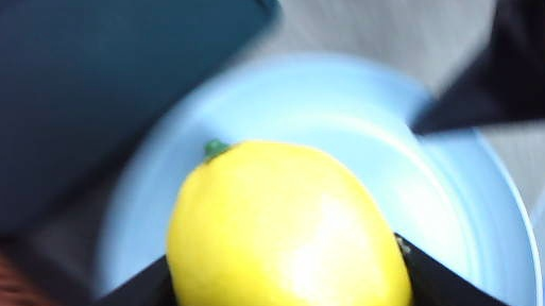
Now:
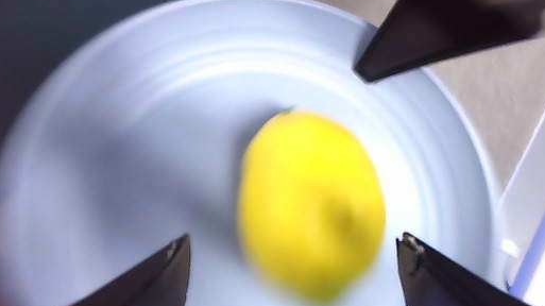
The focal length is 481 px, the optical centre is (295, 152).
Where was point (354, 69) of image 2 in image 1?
[410, 123]
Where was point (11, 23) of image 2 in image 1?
[97, 53]
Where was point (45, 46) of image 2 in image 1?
[126, 76]
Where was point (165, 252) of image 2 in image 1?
on the gripper
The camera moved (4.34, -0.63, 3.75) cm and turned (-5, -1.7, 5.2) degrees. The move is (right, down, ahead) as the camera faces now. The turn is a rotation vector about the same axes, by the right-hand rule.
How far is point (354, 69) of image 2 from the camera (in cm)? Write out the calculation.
Match in image 1: (410, 123)
Lens distortion: small
Corrected for the turn = (410, 123) rotated by (5, 1.7, -5.2) degrees = (421, 69)
Disparity in x = 421 - 354 = 67 px
Pixels from centre = 421 - 295 = 126 px
Depth = (focal length * move right - pixels from centre * move ahead) / disparity = (481 * 4.34 - 126 * 3.75) / 67 = (2087.54 - 472.5) / 67 = 1615.04 / 67 = 24.1 cm
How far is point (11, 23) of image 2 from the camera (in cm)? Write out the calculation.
Match in image 1: (97, 53)
Lens distortion: small
Corrected for the turn = (97, 53) rotated by (5, 1.7, -5.2) degrees = (100, 28)
Disparity in x = 100 - 11 = 89 px
Pixels from centre = 100 - 295 = -195 px
Depth = (focal length * move right - pixels from centre * move ahead) / disparity = (481 * 4.34 - (-195) * 3.75) / 89 = (2087.54 - (-731.25)) / 89 = 2818.79 / 89 = 31.7 cm
